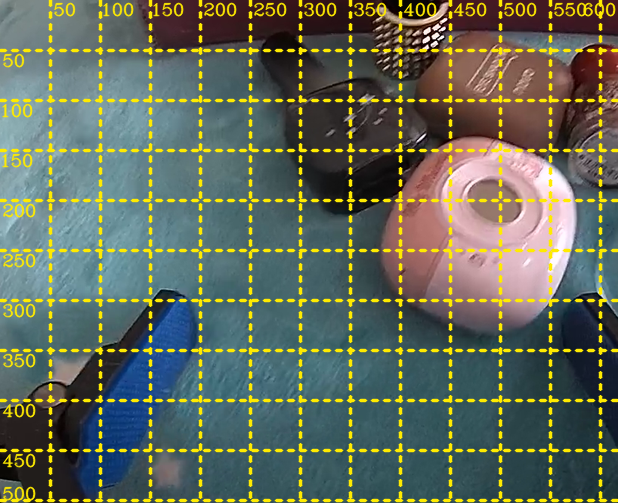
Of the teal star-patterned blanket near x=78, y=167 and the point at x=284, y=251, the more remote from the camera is the teal star-patterned blanket near x=78, y=167.
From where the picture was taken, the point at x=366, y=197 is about 130 millimeters away.
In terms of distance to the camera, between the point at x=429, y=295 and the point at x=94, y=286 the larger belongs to the point at x=94, y=286.
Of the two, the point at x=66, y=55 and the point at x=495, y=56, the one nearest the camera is the point at x=495, y=56.
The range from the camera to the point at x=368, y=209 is 134 millimeters.
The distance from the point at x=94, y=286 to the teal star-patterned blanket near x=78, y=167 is 52 millimeters.
